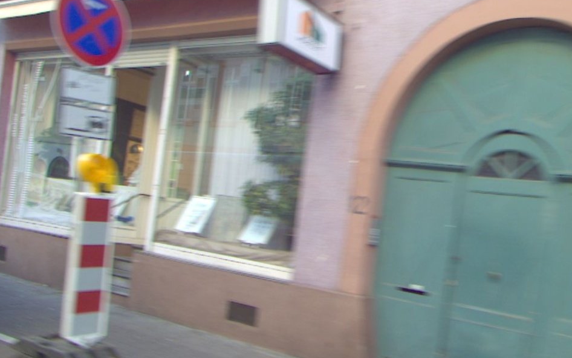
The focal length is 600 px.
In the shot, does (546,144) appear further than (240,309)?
No

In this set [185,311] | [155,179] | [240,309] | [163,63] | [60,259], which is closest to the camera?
[240,309]

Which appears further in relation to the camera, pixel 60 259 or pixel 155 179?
pixel 155 179

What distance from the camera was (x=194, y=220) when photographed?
8.23 m

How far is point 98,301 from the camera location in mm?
4701

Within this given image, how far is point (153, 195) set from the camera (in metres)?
9.67

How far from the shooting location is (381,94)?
594cm

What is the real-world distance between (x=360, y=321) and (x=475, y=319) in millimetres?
1115

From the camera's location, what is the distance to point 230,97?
8.57m

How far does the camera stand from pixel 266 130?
7.33 metres

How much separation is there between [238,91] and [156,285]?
2.71 metres

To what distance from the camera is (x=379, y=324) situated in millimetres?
5768

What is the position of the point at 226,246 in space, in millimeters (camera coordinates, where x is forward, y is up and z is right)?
(7510, -806, -718)

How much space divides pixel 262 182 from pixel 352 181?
7.21 ft

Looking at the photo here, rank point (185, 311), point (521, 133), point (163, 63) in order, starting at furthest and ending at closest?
1. point (163, 63)
2. point (185, 311)
3. point (521, 133)

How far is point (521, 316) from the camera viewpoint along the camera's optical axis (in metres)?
4.90

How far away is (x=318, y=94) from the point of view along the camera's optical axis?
21.1ft

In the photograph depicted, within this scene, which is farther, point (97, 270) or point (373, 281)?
point (373, 281)

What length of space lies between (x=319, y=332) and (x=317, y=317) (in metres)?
0.15

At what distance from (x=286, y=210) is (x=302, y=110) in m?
1.13

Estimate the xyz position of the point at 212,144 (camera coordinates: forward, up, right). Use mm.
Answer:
(9016, 467, -1022)

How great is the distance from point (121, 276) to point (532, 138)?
585 centimetres

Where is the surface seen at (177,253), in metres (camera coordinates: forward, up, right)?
(7.83, -0.92, -1.35)
